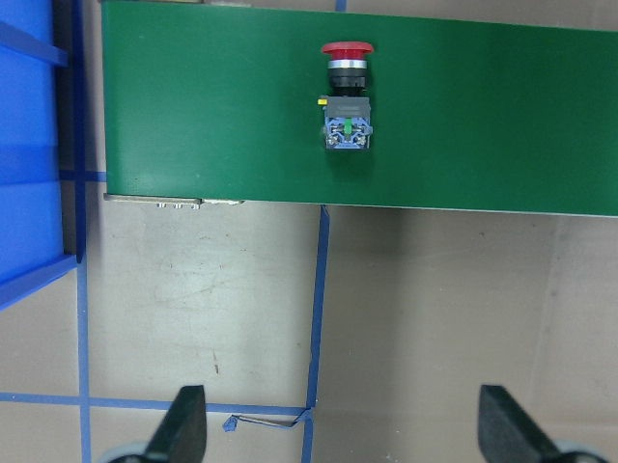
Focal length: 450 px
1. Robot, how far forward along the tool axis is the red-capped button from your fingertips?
20.8 cm.
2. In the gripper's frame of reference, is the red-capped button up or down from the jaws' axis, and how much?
Up by 17.7 cm.
